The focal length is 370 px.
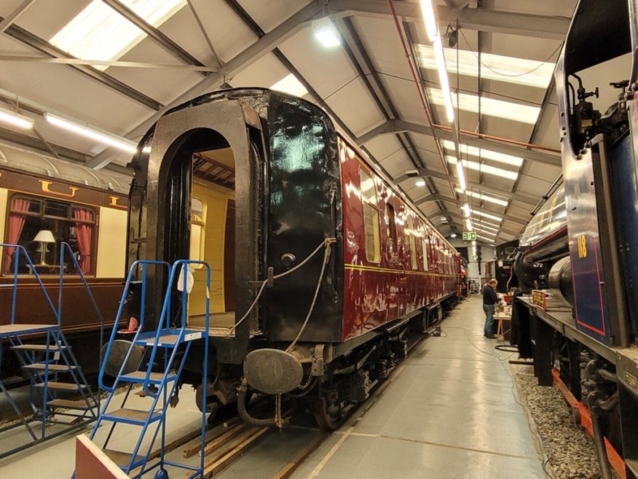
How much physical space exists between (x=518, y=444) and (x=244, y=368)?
289 cm

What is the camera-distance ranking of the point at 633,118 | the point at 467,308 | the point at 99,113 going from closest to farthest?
1. the point at 633,118
2. the point at 99,113
3. the point at 467,308

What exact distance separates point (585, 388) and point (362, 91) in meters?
9.60

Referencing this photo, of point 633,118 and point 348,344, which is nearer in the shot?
point 633,118

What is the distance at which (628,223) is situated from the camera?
215 cm

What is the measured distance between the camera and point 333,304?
132 inches

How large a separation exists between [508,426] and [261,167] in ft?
12.9

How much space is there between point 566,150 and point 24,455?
565cm

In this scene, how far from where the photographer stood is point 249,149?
133 inches

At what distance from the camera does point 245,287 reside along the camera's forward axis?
10.9 ft

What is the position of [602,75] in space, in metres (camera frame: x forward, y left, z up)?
(6.29, -4.77, 2.76)

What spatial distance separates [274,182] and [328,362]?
5.76 ft

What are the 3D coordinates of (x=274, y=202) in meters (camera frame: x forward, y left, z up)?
(3.64, 0.44, 0.36)

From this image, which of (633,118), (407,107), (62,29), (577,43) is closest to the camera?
(633,118)

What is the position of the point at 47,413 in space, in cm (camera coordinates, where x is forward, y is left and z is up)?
(459, 333, -213)

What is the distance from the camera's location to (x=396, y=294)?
533 centimetres

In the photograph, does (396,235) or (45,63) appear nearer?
(396,235)

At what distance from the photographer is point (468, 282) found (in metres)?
35.2

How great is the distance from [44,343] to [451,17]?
820 centimetres

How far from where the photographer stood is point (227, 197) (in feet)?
18.6

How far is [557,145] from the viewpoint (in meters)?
9.77

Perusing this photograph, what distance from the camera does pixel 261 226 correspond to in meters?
3.57
